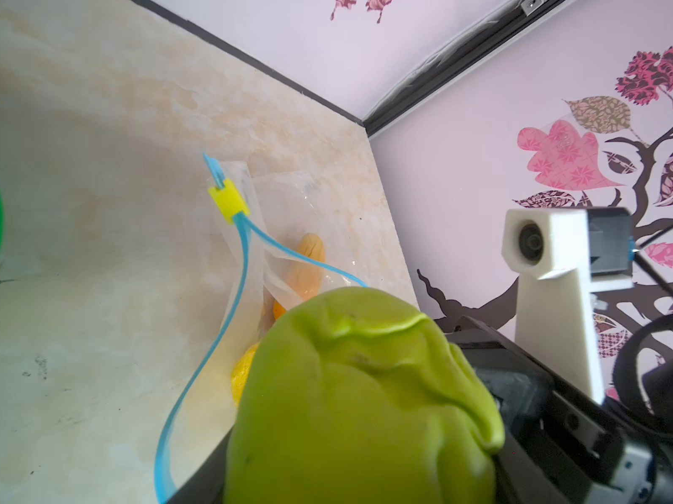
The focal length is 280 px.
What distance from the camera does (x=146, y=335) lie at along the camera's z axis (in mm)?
249

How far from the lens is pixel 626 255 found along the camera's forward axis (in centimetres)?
11.7

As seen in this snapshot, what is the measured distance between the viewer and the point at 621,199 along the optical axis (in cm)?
43.7

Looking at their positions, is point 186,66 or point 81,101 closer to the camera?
point 81,101

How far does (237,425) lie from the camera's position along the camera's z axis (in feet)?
0.210

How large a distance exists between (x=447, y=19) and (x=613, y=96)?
32.5 centimetres

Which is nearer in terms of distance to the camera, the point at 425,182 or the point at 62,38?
the point at 62,38

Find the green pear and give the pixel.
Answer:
(360,393)

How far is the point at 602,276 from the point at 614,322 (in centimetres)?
50.2

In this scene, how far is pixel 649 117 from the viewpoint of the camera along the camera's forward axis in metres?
0.409

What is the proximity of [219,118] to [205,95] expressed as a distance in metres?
0.030

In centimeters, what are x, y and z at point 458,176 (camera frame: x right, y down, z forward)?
(27.7, -16.1, 60.9)

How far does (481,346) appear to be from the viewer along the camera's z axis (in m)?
0.143

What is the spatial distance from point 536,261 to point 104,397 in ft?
0.961

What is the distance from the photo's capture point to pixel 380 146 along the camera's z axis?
0.736 meters

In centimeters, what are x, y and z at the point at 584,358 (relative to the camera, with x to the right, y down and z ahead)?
(11.2, 4.5, 11.9)

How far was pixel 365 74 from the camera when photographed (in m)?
0.592

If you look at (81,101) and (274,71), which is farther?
(274,71)
